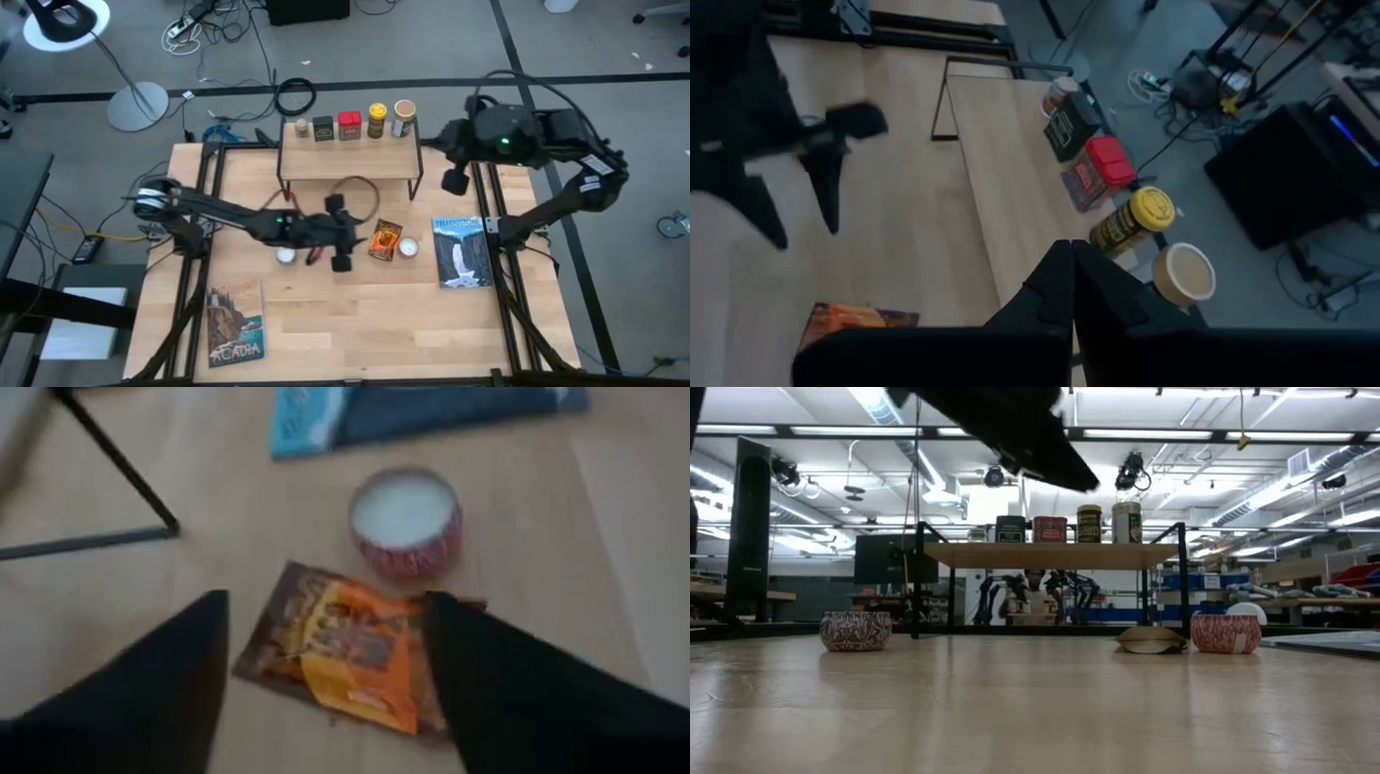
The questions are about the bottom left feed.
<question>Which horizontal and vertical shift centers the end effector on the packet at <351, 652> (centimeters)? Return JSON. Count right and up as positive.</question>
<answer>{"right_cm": 2.5, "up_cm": -9.8}</answer>
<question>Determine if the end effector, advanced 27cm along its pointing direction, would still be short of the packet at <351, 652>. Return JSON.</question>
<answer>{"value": false}</answer>
